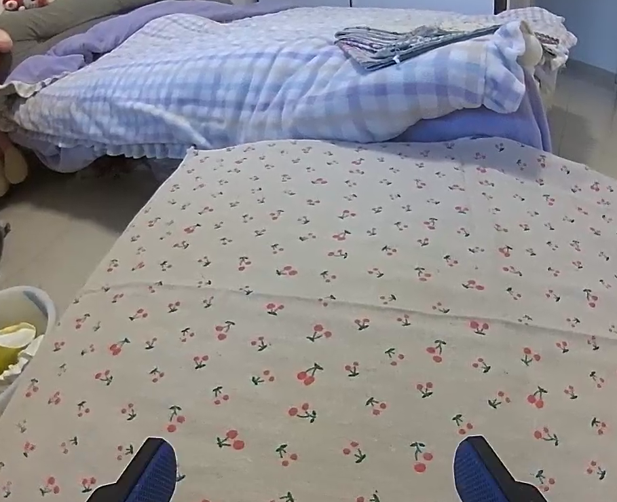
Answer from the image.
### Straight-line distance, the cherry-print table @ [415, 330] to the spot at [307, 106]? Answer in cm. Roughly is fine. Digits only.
39

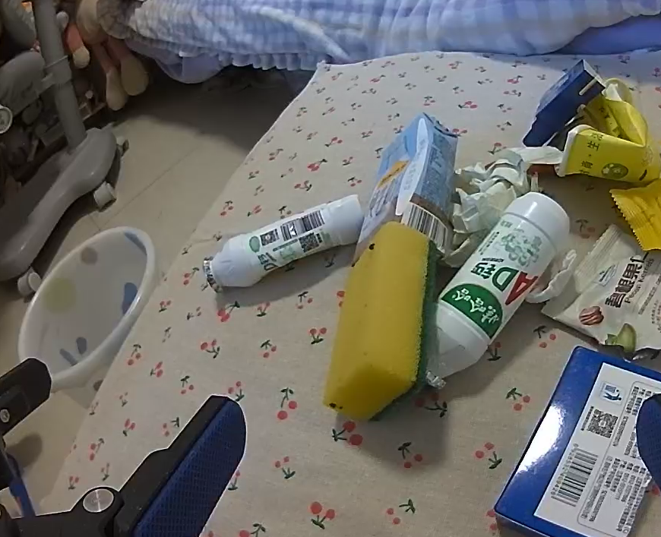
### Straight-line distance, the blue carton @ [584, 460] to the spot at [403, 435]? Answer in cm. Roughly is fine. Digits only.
9

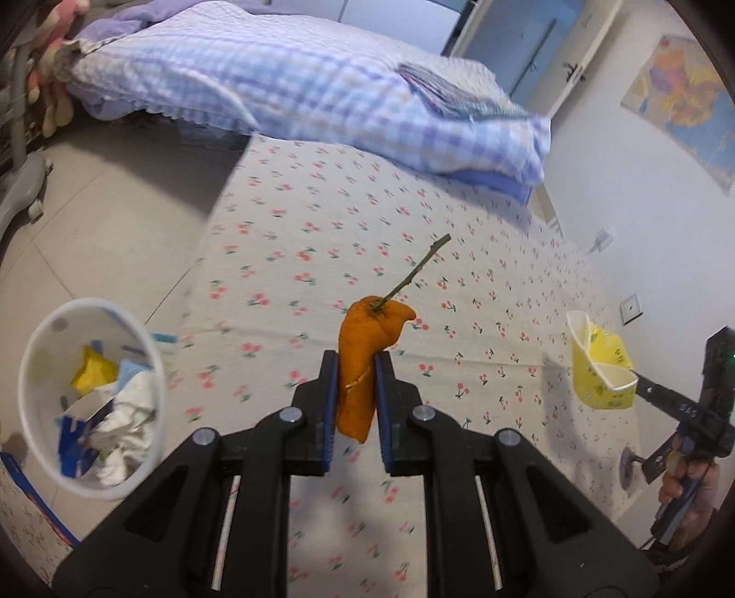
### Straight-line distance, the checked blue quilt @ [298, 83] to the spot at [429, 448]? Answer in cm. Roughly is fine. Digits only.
55

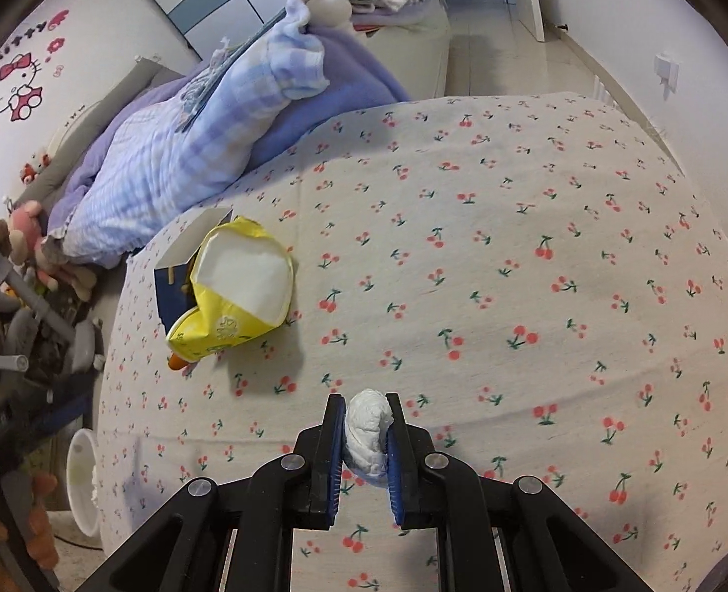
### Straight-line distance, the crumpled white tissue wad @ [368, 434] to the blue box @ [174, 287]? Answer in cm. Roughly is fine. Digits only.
17

